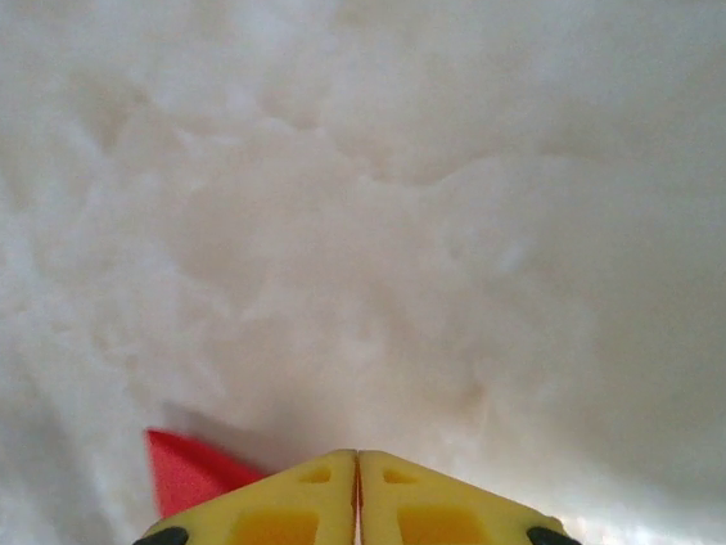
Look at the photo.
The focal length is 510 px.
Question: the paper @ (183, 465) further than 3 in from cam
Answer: Yep

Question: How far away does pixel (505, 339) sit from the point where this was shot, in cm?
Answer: About 10.0 cm.

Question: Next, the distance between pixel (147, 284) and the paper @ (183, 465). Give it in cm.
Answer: It comes to 6.1 cm.

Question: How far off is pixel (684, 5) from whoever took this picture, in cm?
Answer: Estimated at 7.5 cm.

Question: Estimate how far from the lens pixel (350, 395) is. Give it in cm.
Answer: Around 12.6 cm.

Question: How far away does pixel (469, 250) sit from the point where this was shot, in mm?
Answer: It's roughly 101 mm from the lens.

